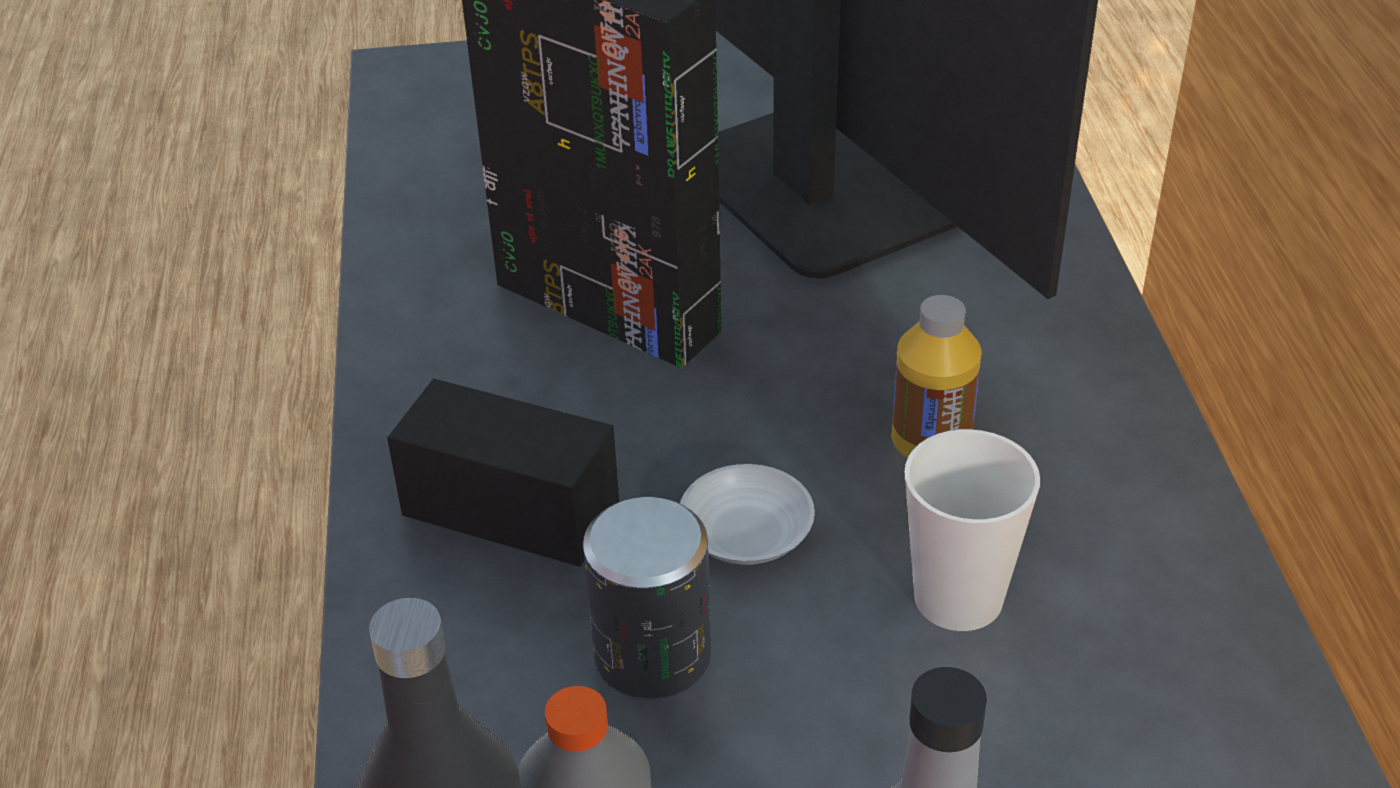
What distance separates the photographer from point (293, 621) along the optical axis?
7.147 feet

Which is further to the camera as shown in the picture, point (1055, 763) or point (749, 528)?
point (749, 528)

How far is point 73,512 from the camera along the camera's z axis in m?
2.331

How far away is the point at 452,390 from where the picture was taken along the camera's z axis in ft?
3.919

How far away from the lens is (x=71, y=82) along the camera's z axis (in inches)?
124.13

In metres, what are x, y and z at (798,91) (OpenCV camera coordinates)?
(0.079, -0.242, 1.405)

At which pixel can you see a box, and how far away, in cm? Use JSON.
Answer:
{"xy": [503, 469], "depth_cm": 113.7}

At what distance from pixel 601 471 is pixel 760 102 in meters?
0.550

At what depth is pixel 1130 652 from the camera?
1106mm

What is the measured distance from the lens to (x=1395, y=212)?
1.405 m

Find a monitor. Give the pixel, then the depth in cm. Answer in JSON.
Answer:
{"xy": [921, 115], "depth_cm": 131.1}

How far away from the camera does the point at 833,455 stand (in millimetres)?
1247

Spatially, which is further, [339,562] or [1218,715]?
[339,562]

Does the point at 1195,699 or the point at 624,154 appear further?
the point at 624,154

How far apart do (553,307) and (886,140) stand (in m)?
0.291

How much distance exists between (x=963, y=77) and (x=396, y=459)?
0.479 metres

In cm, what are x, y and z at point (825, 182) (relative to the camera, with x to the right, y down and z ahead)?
(10.4, -17.5, 145.4)

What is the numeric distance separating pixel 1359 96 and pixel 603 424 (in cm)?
72.1

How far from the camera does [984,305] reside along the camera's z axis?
53.96 inches
